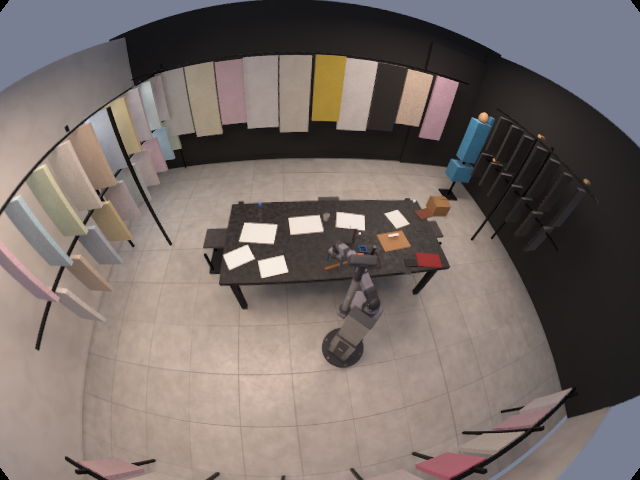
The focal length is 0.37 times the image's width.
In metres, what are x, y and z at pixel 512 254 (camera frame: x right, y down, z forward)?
(3.723, 0.280, 3.514)

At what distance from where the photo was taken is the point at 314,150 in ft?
15.931

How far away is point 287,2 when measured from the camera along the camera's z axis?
2.414 meters

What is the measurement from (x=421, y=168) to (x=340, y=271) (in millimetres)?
4161

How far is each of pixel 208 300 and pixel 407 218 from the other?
273.8 centimetres

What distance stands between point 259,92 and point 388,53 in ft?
8.058

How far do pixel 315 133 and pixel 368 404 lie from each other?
15.428ft

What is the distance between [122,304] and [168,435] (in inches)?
75.91

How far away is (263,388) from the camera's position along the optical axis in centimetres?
215.4

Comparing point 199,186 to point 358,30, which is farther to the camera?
point 199,186

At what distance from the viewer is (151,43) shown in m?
2.379

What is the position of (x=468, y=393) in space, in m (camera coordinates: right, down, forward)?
(1.862, 1.925, 2.115)

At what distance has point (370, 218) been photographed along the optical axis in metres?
2.757

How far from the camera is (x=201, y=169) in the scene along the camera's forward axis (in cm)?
452.7

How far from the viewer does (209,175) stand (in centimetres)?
439.4

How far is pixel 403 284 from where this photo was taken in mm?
3117

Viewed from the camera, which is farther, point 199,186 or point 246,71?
point 199,186

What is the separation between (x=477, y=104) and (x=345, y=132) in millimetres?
3179

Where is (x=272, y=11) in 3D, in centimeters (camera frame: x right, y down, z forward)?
(-77.2, -371.5, 251.2)

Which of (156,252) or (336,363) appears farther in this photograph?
(156,252)

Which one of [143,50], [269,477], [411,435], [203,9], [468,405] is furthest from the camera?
[143,50]

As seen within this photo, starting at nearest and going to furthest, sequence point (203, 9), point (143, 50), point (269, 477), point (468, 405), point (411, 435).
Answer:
point (269, 477) < point (411, 435) < point (468, 405) < point (203, 9) < point (143, 50)

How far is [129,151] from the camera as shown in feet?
7.936
